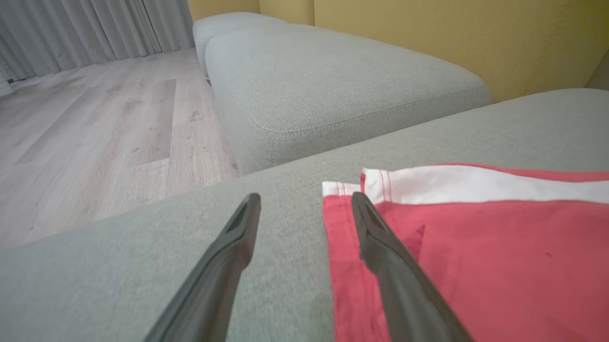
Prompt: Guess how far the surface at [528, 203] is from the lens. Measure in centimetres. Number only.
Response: 16.2

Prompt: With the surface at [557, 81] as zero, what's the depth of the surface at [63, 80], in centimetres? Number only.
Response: 160.4

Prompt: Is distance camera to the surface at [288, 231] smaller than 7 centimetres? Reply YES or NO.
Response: NO

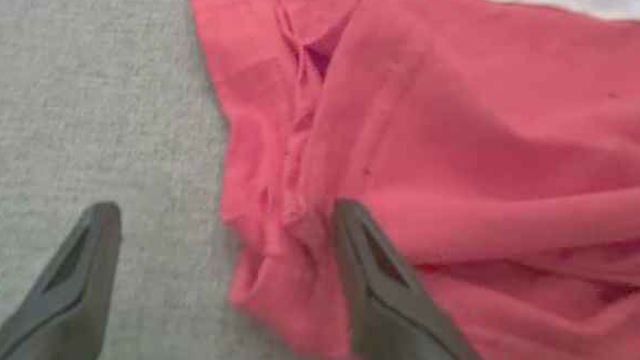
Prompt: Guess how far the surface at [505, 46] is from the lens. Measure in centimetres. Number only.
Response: 17.5

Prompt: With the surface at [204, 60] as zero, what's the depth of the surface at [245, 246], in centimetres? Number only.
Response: -4.1

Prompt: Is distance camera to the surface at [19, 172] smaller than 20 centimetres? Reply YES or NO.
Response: YES

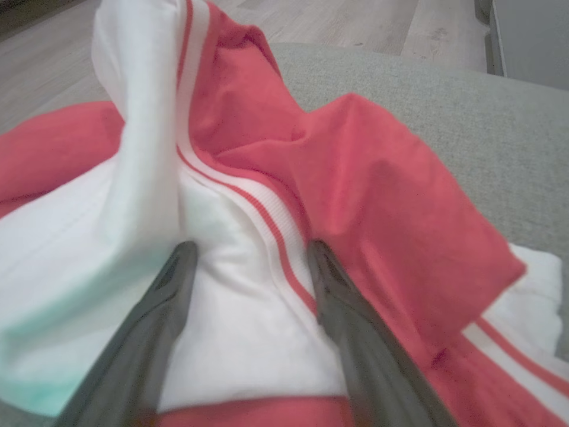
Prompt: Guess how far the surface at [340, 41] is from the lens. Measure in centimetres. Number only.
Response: 110.1

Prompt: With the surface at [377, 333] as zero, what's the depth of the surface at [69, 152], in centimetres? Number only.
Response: 4.9

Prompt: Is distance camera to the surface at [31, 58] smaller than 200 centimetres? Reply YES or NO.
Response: YES

